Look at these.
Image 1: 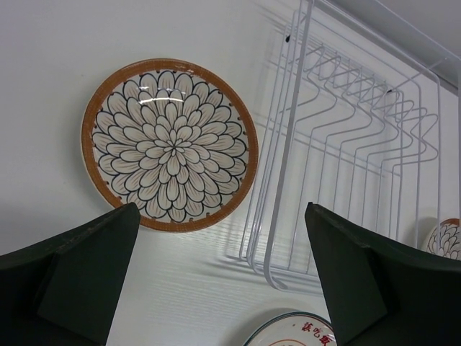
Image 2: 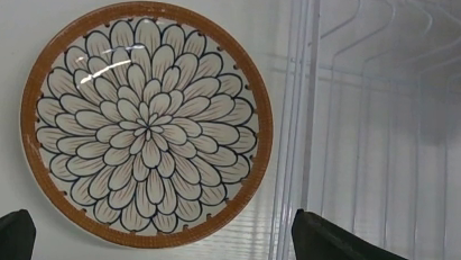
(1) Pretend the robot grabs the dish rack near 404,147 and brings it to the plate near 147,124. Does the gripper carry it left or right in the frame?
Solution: Left
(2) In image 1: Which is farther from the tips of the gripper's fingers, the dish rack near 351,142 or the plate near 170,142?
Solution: The dish rack
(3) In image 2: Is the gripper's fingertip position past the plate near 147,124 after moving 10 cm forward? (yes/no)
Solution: No
